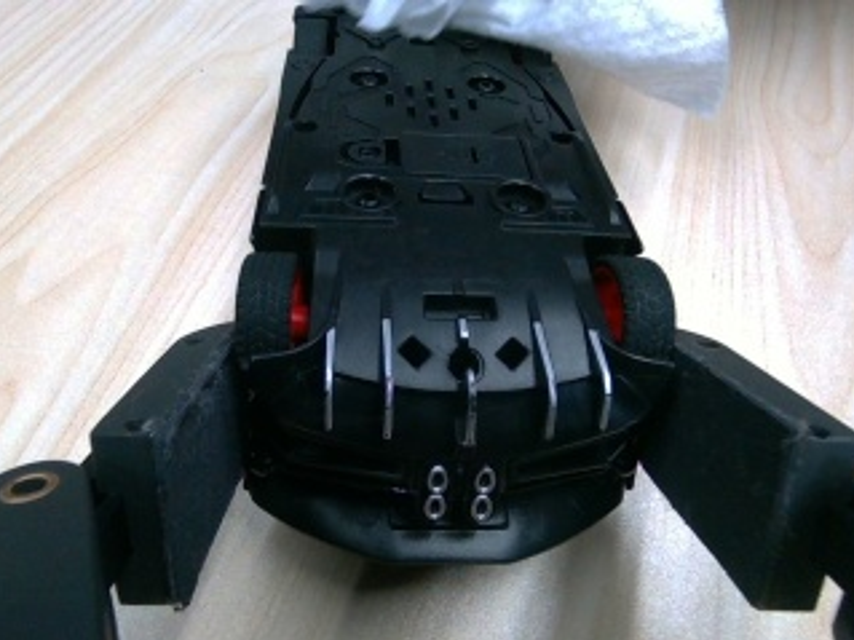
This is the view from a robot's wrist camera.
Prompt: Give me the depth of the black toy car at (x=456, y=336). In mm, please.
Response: Around 75 millimetres.

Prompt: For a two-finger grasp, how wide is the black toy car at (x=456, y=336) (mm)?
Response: Close to 60 millimetres.

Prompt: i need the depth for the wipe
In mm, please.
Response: The wipe sits about 135 millimetres away.

